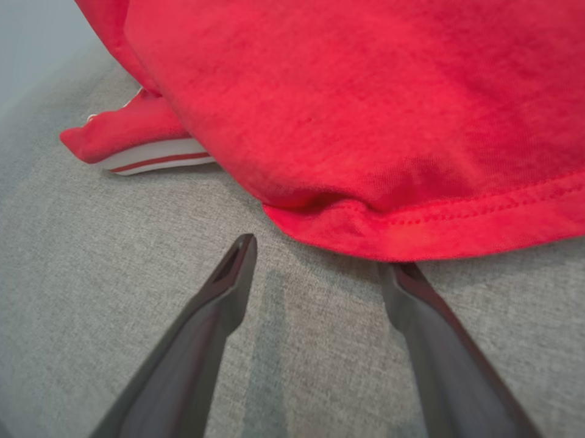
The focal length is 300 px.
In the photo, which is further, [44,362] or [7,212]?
[7,212]

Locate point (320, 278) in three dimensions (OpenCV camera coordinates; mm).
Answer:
(11, 24, 119)

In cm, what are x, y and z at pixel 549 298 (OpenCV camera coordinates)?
(8.1, 2.5, 8.9)

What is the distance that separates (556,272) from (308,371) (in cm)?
8.8

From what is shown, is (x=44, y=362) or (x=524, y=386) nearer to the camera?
(x=524, y=386)

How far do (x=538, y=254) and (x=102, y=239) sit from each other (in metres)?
0.212

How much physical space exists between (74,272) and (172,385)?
153mm

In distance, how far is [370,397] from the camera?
0.093 meters

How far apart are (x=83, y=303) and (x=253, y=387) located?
112 mm

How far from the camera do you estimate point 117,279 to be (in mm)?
160

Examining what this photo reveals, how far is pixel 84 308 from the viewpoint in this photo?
15.9cm

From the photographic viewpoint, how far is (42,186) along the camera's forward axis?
0.789 ft

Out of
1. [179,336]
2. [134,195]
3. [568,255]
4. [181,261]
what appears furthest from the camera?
[134,195]

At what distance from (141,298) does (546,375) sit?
6.33 inches

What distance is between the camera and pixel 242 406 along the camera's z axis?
0.107 metres

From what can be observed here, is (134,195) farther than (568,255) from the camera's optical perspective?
Yes

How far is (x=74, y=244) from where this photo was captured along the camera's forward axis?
188 mm

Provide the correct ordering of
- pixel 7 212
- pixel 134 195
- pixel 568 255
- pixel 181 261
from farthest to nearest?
pixel 7 212
pixel 134 195
pixel 181 261
pixel 568 255

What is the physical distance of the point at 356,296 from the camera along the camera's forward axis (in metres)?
0.110

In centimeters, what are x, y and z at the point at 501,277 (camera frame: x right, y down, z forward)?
(6.9, 1.9, 9.5)

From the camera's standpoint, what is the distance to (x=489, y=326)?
0.090 m

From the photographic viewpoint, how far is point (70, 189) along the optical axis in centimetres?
22.2

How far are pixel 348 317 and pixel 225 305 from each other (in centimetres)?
4.7
